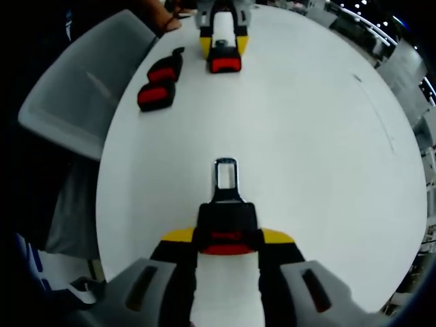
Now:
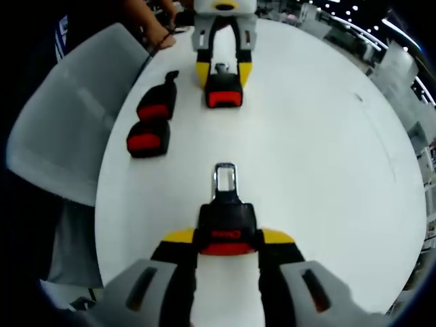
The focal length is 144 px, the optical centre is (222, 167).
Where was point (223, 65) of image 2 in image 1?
[224, 40]
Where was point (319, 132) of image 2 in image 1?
[313, 96]
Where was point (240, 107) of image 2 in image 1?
[239, 72]
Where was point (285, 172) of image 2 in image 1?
[278, 122]
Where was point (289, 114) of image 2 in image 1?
[284, 79]
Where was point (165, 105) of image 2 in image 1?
[173, 69]
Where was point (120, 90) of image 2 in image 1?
[129, 65]
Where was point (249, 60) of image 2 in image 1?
[245, 34]
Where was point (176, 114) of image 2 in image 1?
[181, 78]
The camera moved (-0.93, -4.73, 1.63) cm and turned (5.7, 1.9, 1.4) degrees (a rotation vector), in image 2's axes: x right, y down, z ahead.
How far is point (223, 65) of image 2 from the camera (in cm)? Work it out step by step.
In image 1: (224, 40)
Lens distortion: too large to triangulate
Depth by eye: about 24.8 cm
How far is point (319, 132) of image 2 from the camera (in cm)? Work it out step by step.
In image 1: (313, 96)
Lens distortion: too large to triangulate
Depth by eye: about 18.1 cm
